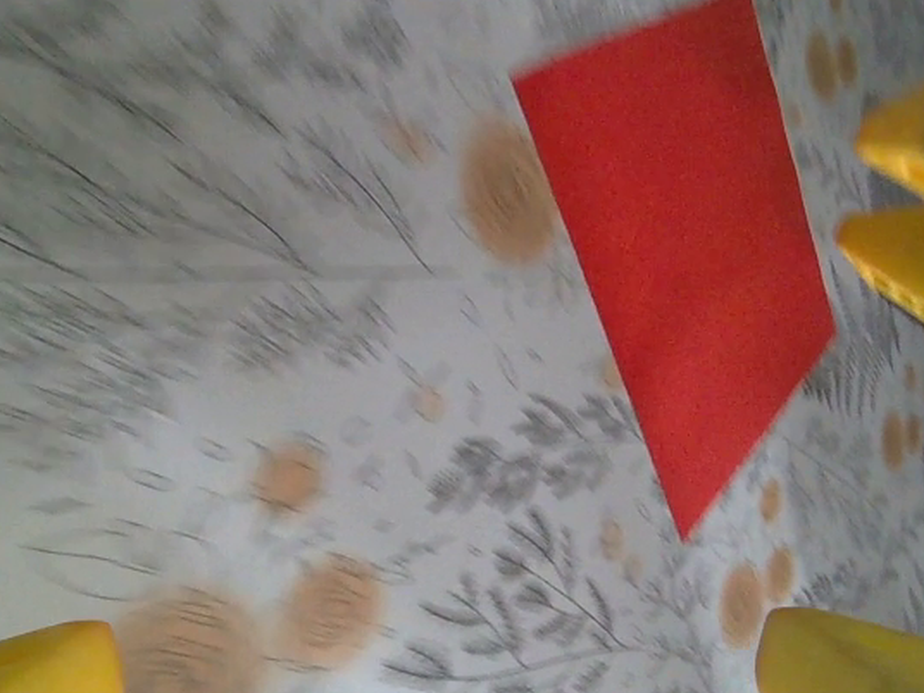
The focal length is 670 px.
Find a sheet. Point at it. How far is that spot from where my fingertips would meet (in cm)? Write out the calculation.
Where the fingertips would meet: at (437, 648), depth ~ 9.4 cm
Sheet: at (685, 247), depth ~ 28.7 cm
Forward = object depth - fingertip depth = 28.7 - 9.4 = 19.3 cm
Right of the fingertips ~ 11.0 cm
Down from the fingertips ~ -10.1 cm
Distance = sqrt(forward**2 + right**2 + down**2) = sqrt(19.3**2 + 11.0**2 + (-10.1)**2) = 24.4 cm
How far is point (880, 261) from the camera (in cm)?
30.1
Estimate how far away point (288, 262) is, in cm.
17.1
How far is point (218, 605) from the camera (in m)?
0.158
